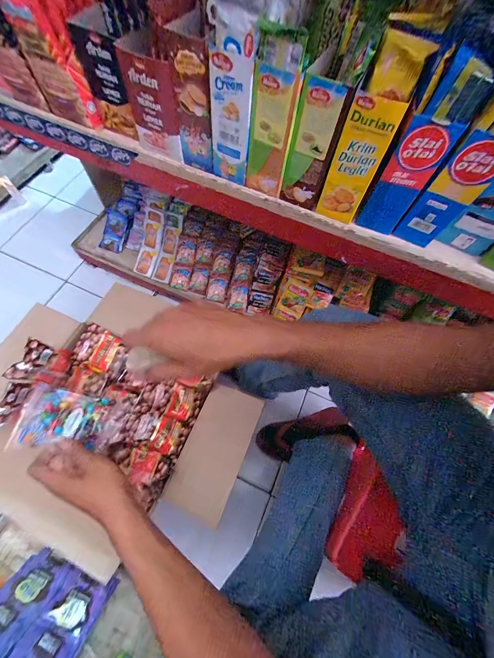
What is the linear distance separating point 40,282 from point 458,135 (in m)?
1.144

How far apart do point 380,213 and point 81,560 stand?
0.703 m

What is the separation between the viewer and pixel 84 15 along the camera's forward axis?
1.294 ft

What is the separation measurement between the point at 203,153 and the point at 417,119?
0.932 feet

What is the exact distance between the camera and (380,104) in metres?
0.281

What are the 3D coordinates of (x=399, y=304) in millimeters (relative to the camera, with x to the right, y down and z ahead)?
(394, -63, 687)

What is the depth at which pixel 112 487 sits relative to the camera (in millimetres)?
323

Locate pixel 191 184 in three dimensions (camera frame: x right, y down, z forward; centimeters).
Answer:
(-9.5, -24.6, 45.3)

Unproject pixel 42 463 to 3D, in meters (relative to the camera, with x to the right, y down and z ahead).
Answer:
(-0.259, 0.172, 0.338)

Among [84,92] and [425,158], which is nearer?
[425,158]

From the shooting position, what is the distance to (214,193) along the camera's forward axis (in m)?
0.448

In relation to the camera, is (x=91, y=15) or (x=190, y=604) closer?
(x=190, y=604)

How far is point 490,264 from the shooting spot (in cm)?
39.1

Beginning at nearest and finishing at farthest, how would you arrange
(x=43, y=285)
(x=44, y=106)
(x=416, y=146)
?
1. (x=416, y=146)
2. (x=44, y=106)
3. (x=43, y=285)

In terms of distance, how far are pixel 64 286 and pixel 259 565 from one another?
3.146 feet

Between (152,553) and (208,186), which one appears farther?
(208,186)

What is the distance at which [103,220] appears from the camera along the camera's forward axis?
904 millimetres

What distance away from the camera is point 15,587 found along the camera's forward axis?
1.630 feet

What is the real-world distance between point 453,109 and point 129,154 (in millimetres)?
459

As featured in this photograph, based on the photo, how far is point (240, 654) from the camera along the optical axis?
24.4 centimetres

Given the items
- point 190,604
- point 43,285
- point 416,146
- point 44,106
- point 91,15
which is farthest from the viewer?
point 43,285

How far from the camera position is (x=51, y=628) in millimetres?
469

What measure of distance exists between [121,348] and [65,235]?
67.8cm
